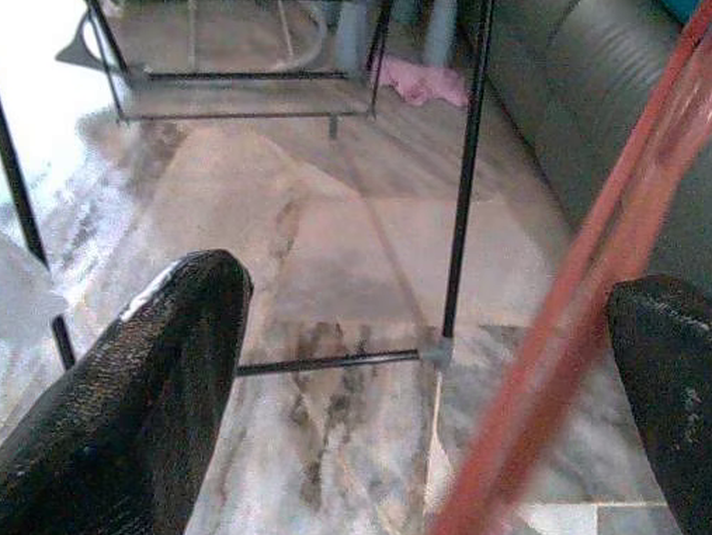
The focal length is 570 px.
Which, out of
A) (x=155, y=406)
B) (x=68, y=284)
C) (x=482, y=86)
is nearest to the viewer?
(x=155, y=406)

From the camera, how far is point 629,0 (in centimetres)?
85.5

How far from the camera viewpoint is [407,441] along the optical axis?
0.846 metres

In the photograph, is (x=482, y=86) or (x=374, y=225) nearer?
(x=482, y=86)

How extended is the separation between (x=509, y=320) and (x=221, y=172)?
0.631 metres

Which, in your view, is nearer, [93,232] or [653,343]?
[653,343]

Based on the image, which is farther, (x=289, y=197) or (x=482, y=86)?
(x=289, y=197)

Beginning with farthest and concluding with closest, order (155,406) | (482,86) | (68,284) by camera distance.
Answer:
(68,284) > (482,86) > (155,406)

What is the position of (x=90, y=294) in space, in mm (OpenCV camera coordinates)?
(-432, 44, 935)

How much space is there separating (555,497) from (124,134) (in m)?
1.050

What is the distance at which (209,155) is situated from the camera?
1.177 meters

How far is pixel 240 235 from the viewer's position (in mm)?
1053

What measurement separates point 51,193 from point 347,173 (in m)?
0.565

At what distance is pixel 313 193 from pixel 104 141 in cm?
44.2

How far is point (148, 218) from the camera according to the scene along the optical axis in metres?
1.052

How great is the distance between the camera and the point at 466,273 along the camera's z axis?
41.52 inches

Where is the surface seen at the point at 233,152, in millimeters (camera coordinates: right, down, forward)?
(-254, -240, 1192)

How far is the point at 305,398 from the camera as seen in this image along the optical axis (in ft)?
2.856

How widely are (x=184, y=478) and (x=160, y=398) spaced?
0.053 feet

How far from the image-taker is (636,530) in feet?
2.620

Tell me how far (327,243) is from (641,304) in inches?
38.78

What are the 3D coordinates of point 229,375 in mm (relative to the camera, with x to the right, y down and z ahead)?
(-20, 17, 92)

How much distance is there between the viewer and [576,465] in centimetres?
84.9
